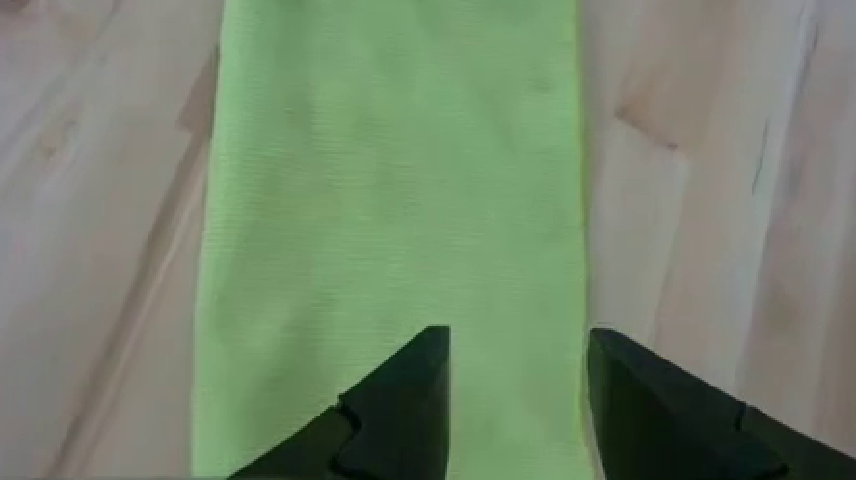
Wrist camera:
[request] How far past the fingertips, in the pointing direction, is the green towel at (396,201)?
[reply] 126 mm.
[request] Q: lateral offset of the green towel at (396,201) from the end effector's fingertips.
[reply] 36 mm to the left.
